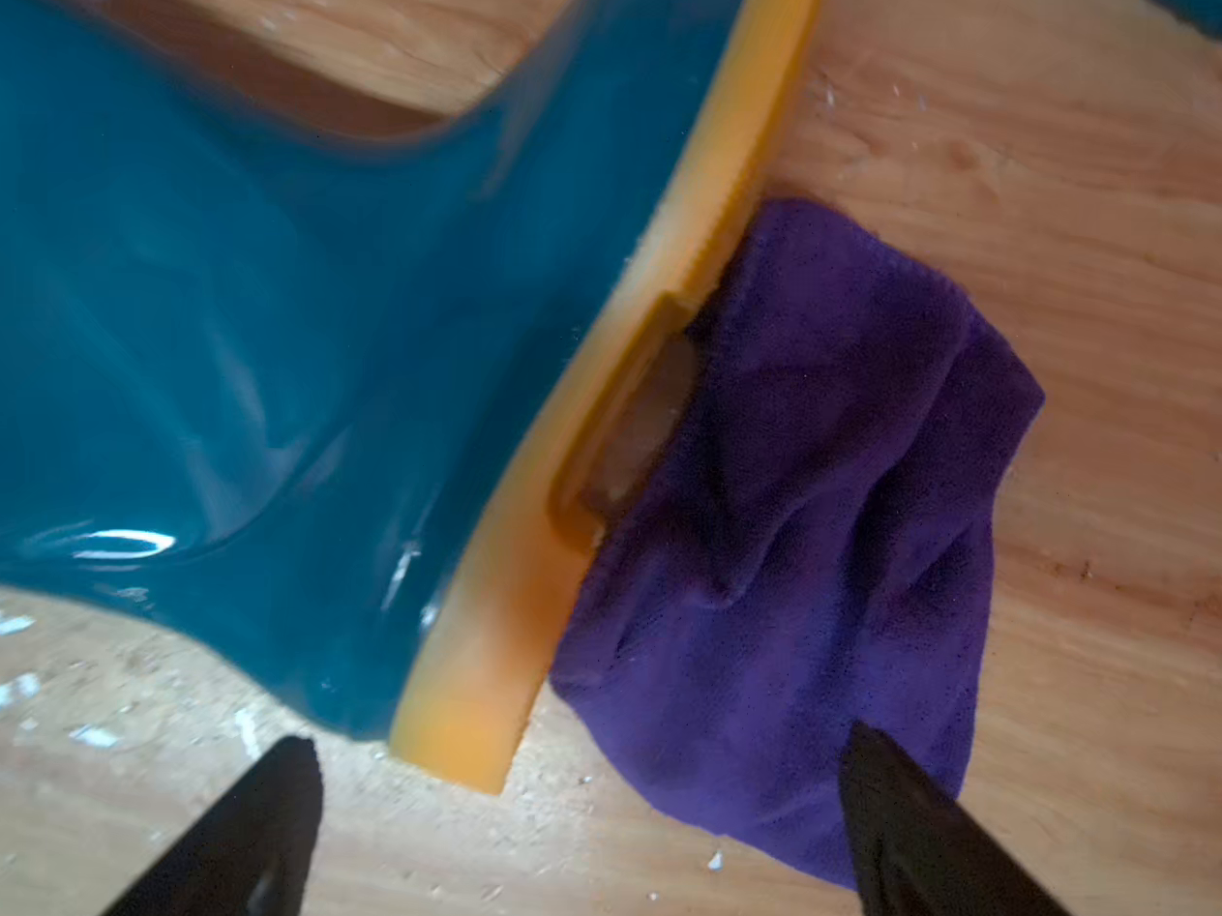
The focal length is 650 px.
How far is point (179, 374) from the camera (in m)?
0.15
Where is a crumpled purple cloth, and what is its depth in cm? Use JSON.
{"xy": [801, 537], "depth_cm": 18.0}
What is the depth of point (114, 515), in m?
0.16
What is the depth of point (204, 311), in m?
0.15
